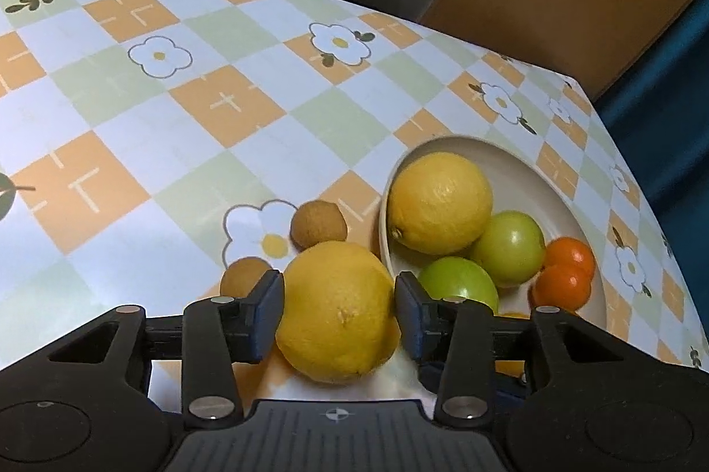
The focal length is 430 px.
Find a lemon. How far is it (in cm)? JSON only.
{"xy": [439, 202], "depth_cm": 21.8}
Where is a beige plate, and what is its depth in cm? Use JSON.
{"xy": [519, 188], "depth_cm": 31.7}
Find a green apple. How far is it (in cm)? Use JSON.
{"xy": [509, 248], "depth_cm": 22.9}
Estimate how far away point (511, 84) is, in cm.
45.8
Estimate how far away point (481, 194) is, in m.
0.23
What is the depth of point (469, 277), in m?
0.20
